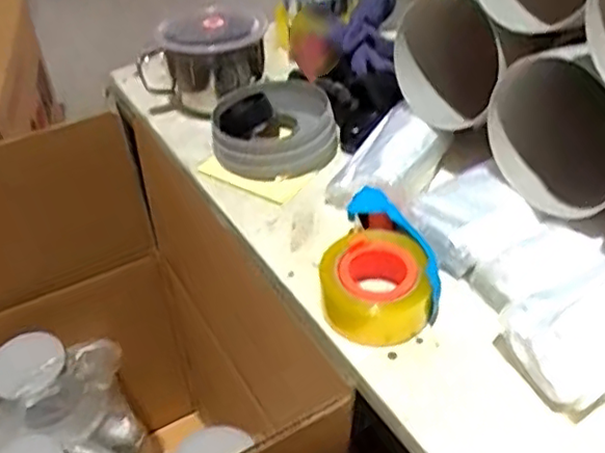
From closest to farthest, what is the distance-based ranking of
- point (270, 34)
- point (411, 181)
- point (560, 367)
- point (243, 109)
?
point (560, 367) → point (411, 181) → point (243, 109) → point (270, 34)

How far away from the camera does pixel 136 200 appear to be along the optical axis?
89.7cm

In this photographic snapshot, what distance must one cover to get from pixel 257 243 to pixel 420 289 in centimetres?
20.1

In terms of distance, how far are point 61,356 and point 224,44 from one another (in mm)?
435

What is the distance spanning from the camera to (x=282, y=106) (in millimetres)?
838

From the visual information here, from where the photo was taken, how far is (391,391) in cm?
58.3

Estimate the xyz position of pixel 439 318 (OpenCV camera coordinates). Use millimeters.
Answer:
(131, 88, 642)

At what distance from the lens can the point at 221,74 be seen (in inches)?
31.71

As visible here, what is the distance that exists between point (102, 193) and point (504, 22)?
1.710 ft

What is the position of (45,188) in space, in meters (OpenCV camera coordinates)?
(-0.304, -0.045, 0.791)

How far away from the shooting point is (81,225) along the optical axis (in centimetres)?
86.6

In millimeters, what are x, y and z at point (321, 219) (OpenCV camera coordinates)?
(21, -8, 747)

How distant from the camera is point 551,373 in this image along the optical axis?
549 millimetres

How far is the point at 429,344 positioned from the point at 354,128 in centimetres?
28.6

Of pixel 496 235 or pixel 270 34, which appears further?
pixel 270 34

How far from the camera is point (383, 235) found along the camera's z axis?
66.7 cm

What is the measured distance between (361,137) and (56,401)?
0.493 m

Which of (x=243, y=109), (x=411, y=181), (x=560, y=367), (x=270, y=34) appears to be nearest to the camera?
(x=560, y=367)

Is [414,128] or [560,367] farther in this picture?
[414,128]

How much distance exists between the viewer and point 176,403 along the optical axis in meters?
1.186

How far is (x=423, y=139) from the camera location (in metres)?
0.753

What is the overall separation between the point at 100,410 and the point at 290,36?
58.6cm

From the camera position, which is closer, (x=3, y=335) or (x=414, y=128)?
(x=414, y=128)
